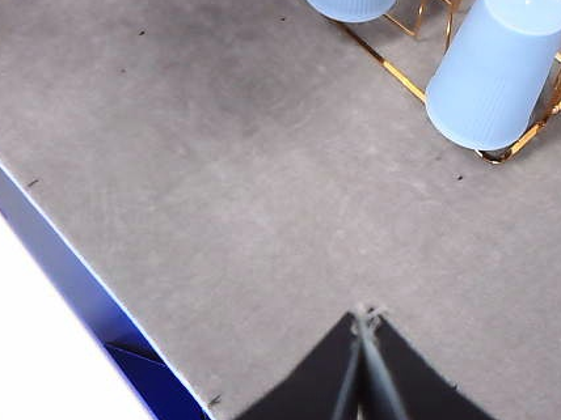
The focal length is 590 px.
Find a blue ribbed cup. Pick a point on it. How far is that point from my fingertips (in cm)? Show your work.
Where the fingertips would meet: at (372, 352), depth ≈ 12.3 cm
Blue ribbed cup: at (484, 88), depth ≈ 39.0 cm
Ahead = object depth - fingertip depth = 39.0 - 12.3 = 26.7 cm
Right of the fingertips ≈ 7.6 cm
Down from the fingertips ≈ -11.1 cm
Straight-line distance = √(ahead² + right² + down²) = √(26.7² + 7.6² + (-11.1)²) = 29.9 cm
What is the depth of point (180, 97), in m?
0.486
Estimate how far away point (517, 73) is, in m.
0.377
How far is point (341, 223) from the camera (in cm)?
45.3
